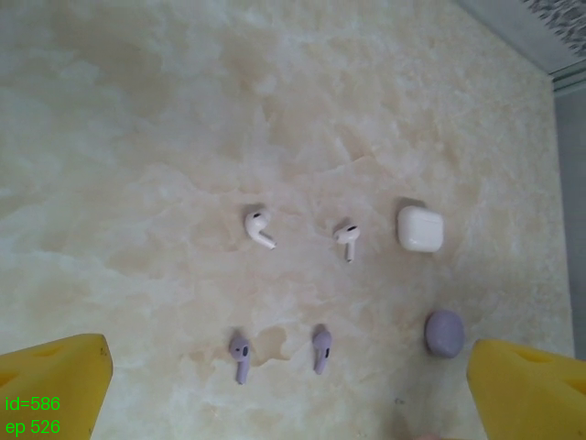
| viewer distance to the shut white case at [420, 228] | 36cm |
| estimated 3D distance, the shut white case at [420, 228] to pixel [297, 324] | 16cm |
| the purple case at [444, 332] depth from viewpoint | 36cm |
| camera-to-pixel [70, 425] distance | 8cm |
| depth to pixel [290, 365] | 28cm |
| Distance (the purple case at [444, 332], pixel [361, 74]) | 27cm |
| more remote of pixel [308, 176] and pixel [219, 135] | pixel [308, 176] |
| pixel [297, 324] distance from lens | 28cm |
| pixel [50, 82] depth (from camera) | 21cm |
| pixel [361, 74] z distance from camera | 36cm |
